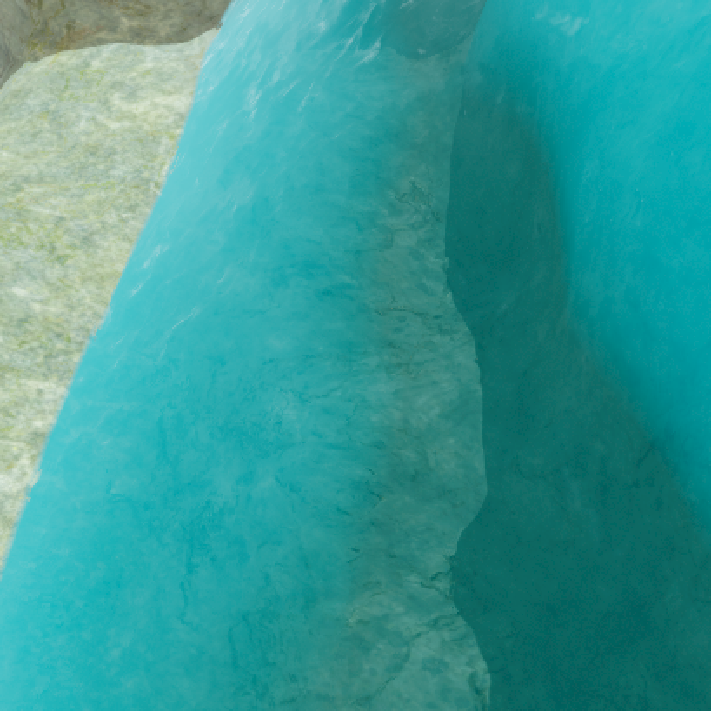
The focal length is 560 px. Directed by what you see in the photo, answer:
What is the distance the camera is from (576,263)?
1042 cm

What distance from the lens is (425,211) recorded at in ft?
55.9

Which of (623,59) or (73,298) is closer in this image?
(623,59)

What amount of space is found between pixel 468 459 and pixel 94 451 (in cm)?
898

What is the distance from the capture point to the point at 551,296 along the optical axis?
12.8 metres

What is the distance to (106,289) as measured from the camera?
51.0 ft

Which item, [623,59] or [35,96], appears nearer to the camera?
[623,59]

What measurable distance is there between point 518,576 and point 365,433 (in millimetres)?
4966

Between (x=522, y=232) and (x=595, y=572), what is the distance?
9.11m

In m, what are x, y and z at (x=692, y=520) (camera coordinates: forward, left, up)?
(8.17, -5.28, -2.58)

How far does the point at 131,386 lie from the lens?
573 inches

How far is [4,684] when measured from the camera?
1146 centimetres

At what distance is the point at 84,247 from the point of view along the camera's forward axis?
1592 centimetres

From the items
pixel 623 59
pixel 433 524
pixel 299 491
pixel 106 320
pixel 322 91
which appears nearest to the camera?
pixel 623 59

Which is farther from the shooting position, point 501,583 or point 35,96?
point 35,96

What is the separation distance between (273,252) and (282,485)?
6.56 meters

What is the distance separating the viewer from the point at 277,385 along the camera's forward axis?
13155 mm

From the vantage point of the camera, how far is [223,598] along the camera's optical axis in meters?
11.8

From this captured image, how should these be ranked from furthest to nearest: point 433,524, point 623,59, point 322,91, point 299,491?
1. point 322,91
2. point 433,524
3. point 299,491
4. point 623,59

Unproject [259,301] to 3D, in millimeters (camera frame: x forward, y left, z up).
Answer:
(14706, 2395, 1378)

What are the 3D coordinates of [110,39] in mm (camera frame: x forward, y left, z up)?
(20266, 8299, 10859)

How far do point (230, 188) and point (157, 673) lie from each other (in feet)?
40.3

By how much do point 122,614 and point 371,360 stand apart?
25.3ft
